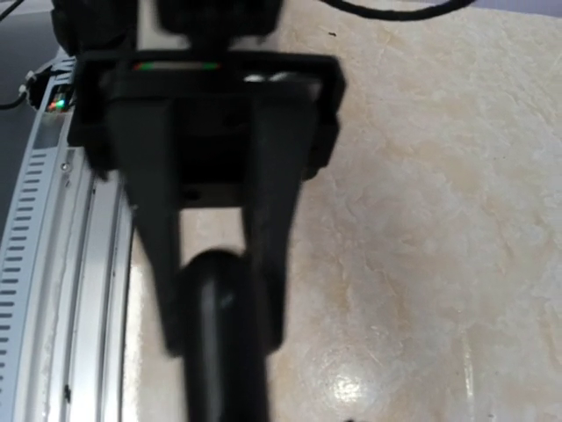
[request] Does the point at 137,398 sit beyond the 0.7 metres mark from the camera?
[reply] no
[request] The point at 217,274 vs the point at 32,302: is the first one nearer the camera?
[reply] yes
[request] Looking at this photo, is the point at 486,201 or the point at 71,383 farther from where the picture was taken? Tell me briefly.
[reply] The point at 486,201.
